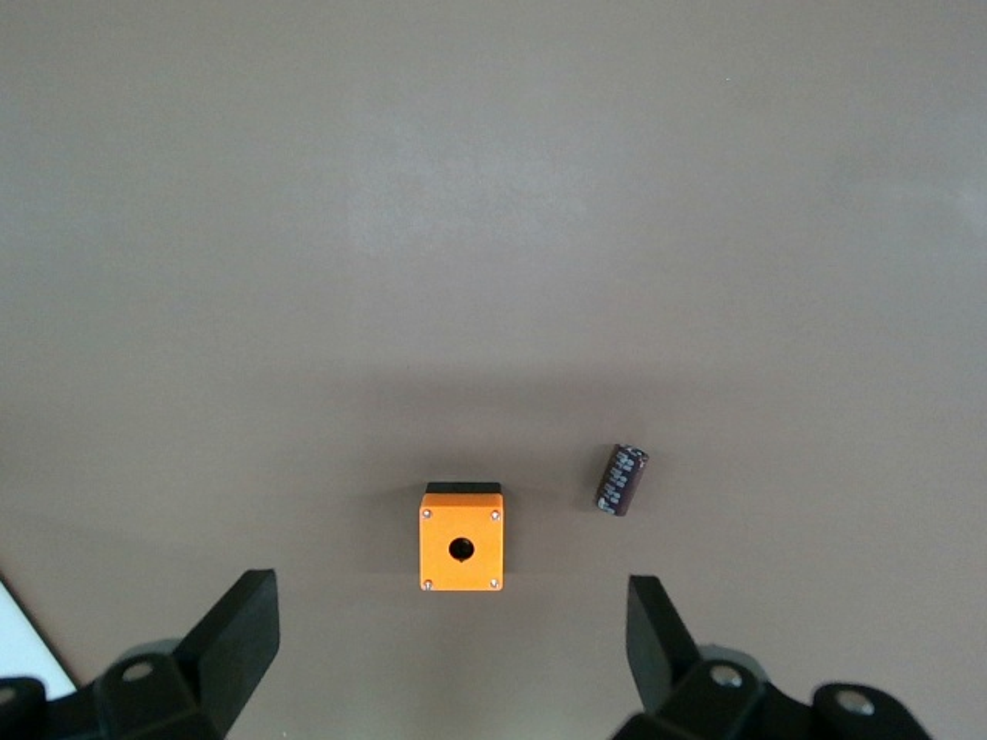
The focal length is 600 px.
* **the orange box at (460,515) est. width:** 7.2 cm
